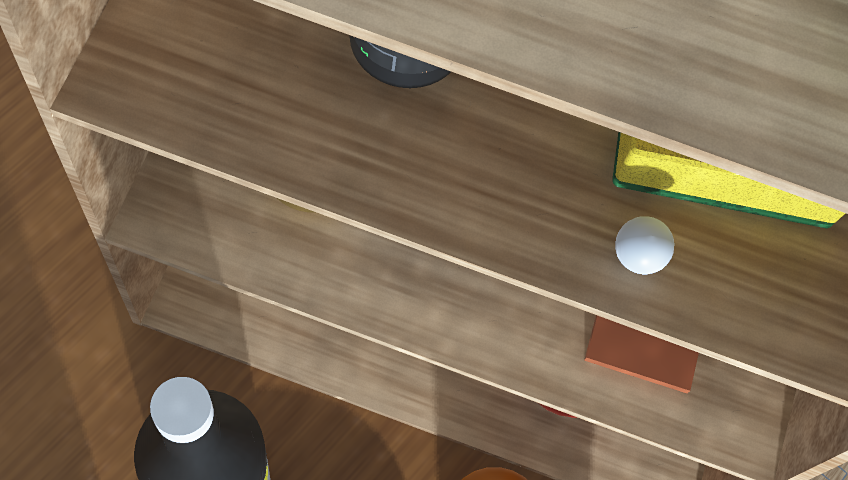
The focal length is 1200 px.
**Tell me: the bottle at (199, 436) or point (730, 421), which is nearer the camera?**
The bottle at (199, 436).

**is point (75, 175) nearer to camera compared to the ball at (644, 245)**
Nope.

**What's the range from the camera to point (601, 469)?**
90.8 cm.

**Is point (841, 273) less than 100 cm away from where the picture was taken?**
Yep.

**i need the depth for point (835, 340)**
58.6 cm.

